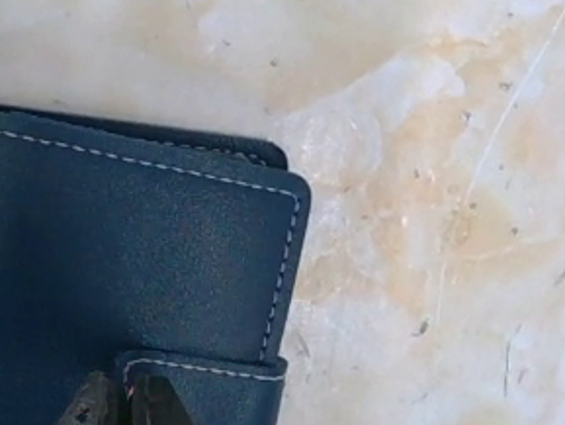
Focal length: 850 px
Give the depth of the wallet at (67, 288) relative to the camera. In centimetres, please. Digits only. 15.2
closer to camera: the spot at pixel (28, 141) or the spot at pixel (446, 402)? spot at pixel (28, 141)
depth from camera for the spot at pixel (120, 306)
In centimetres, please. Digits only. 15.4
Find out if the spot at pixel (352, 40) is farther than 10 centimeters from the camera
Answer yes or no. yes
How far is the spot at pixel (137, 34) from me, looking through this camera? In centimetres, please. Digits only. 16.2
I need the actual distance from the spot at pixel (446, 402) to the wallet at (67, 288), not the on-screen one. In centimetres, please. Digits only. 8.7
